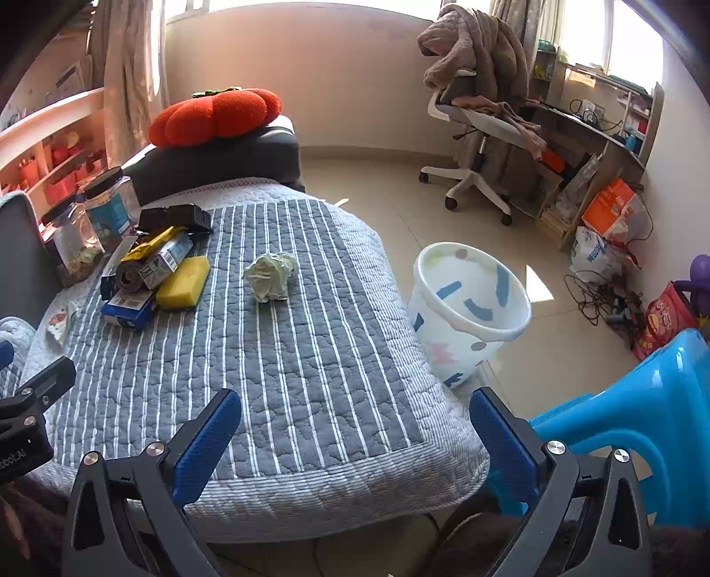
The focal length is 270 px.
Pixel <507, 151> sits 1302 millimeters from the camera.
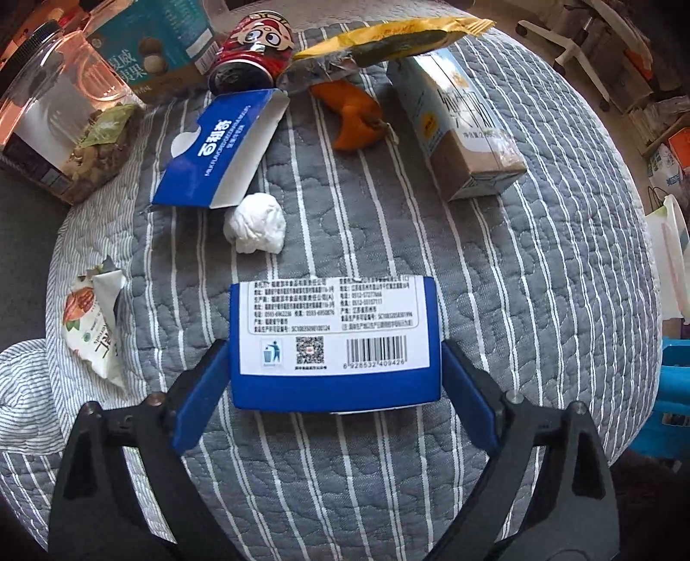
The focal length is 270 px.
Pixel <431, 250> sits 141 millimeters from the camera.
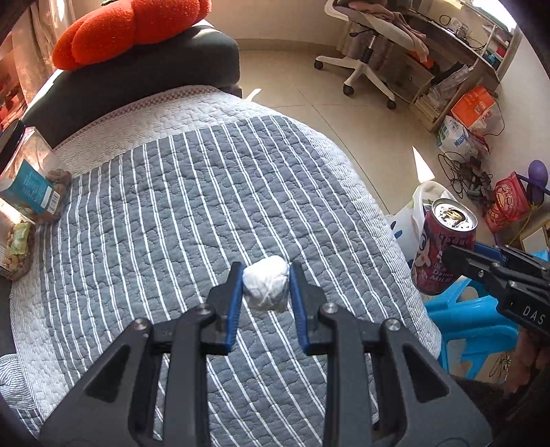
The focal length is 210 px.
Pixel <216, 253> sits 232 millimeters from the camera.
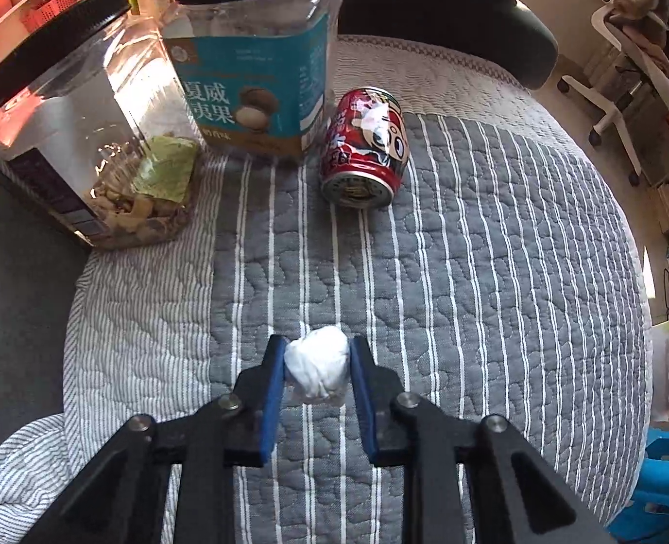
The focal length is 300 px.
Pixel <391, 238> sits 207 millimeters from the camera.
